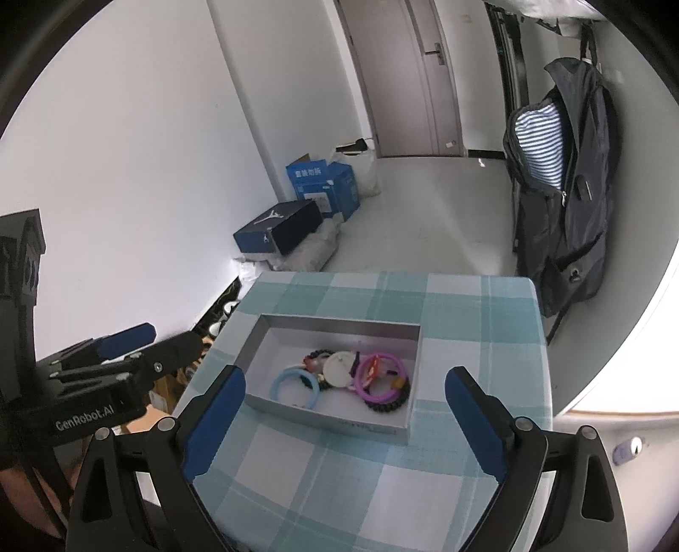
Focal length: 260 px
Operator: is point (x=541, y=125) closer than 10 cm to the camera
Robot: No
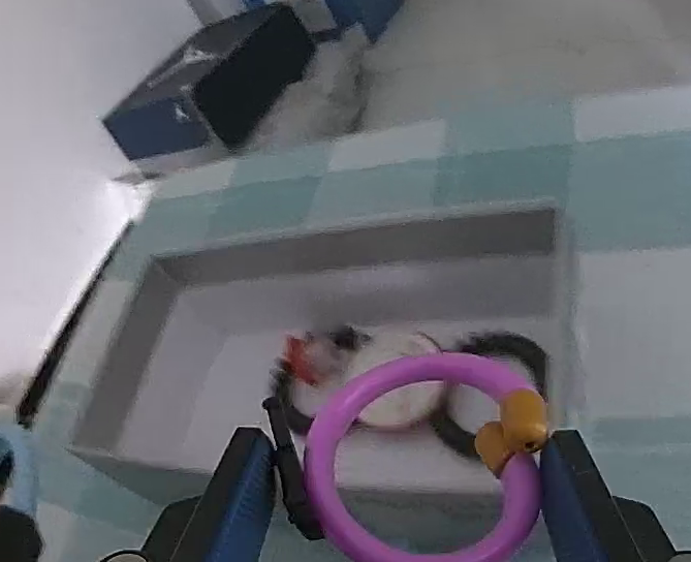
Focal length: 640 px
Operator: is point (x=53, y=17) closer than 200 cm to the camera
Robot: Yes
